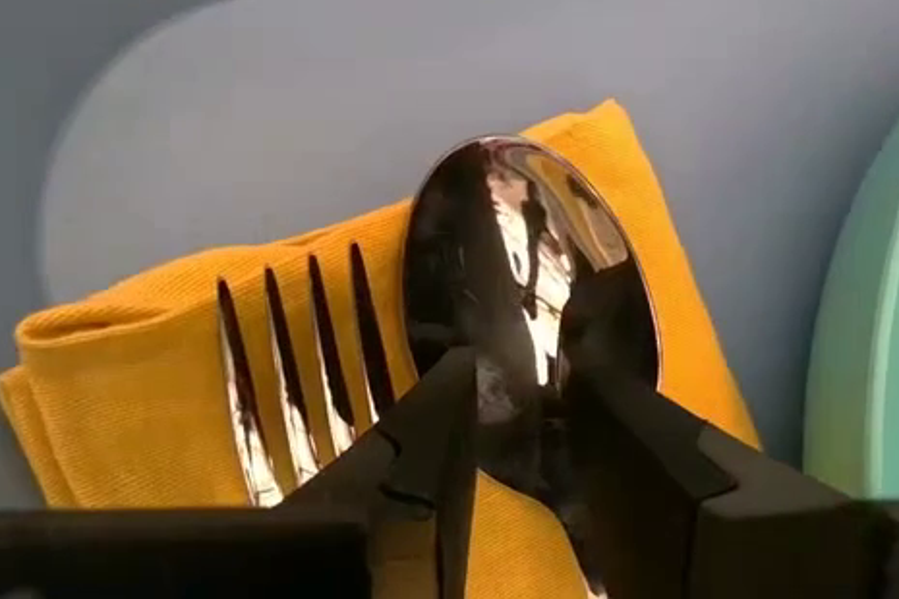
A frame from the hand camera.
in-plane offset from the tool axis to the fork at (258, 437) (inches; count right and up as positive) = (-1.6, -0.1)
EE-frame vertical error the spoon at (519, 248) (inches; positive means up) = +0.9
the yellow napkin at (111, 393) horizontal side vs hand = left
